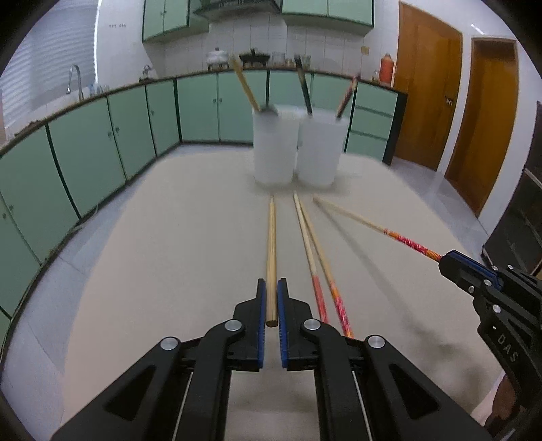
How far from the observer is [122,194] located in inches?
48.53

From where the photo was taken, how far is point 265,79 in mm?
1397

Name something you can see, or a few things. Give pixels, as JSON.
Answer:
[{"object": "plain wooden chopstick", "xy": [271, 244]}]

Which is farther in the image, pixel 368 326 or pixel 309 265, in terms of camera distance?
pixel 309 265

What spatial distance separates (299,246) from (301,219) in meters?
0.048

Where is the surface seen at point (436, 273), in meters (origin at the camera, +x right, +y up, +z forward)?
(0.223, -0.057, 0.210)

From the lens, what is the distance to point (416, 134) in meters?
1.781

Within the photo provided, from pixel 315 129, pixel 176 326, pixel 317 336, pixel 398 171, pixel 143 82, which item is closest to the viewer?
pixel 317 336

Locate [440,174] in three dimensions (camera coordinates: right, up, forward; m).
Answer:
(2.149, 0.715, 1.913)

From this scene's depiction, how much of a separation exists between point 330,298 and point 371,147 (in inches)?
71.60

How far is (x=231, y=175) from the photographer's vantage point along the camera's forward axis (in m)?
0.365

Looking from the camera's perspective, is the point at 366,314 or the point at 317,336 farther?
the point at 366,314

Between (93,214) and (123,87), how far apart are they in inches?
36.81

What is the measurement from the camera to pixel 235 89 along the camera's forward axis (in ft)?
4.898

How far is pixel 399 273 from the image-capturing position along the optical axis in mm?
213

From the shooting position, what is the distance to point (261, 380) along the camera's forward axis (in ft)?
0.431

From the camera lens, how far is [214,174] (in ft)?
1.196

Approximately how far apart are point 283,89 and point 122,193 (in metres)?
1.508
